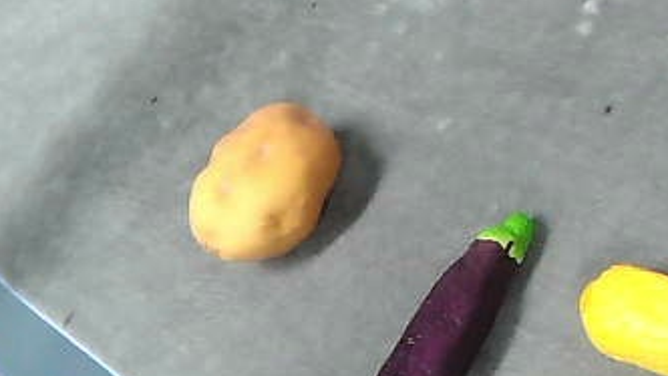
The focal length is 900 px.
(1) Width across the potato at 260,194, please.
Solution: 0.066 m
(2) Tell me the distance from the viewpoint to the potato at 260,194.
Solution: 0.462 m
